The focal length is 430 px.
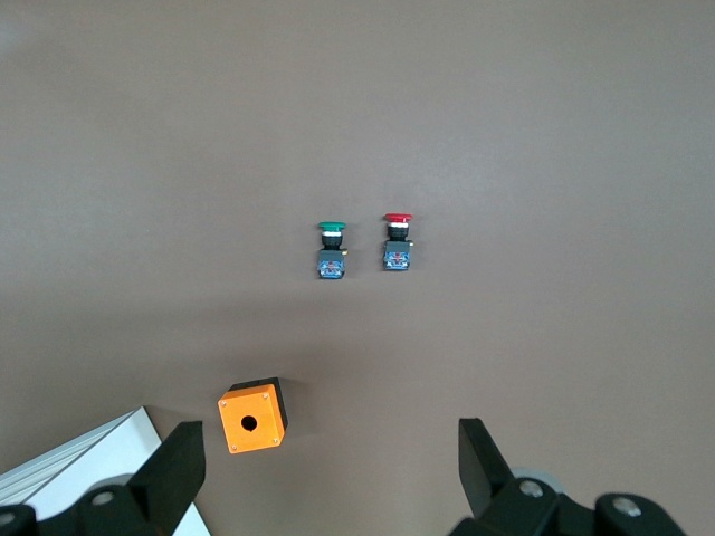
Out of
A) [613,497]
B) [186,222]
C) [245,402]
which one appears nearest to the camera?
[613,497]

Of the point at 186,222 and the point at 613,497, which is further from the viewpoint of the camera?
the point at 186,222

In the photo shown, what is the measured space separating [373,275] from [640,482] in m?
0.51

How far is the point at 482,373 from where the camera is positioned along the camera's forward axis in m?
0.64

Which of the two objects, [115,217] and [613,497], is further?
[115,217]

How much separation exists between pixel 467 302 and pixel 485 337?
0.06 m

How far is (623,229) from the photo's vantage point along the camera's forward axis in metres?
0.61

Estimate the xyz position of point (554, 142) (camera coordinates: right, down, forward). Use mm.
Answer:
(271, -178, 600)

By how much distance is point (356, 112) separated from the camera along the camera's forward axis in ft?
1.98

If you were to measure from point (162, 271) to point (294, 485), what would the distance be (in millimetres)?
380

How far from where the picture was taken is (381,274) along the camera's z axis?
625 millimetres

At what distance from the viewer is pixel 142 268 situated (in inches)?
24.96

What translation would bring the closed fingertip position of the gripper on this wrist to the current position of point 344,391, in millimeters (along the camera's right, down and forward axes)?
(-12, 122, 480)

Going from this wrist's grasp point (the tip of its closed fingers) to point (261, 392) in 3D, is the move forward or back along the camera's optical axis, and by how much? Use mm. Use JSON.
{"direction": "forward", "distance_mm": 424}

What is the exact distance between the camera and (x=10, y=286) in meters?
0.64

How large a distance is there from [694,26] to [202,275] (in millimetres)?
760

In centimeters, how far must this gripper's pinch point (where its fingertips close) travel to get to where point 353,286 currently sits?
46.6

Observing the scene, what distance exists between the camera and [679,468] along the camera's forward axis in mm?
642

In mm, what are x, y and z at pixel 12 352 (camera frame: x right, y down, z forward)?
(-528, 126, 650)

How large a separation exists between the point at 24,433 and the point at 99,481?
25.8cm

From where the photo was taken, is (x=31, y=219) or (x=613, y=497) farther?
(x=31, y=219)

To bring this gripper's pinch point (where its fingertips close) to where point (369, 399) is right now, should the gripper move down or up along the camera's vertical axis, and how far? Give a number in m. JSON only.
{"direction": "down", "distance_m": 0.133}

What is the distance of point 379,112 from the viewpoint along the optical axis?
60.2 centimetres

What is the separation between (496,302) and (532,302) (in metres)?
0.05

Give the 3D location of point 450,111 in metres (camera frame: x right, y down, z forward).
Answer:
(0.126, -0.221, 0.599)

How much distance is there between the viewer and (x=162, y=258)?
0.63 m

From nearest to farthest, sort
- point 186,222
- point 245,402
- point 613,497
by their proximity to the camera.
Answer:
1. point 613,497
2. point 245,402
3. point 186,222
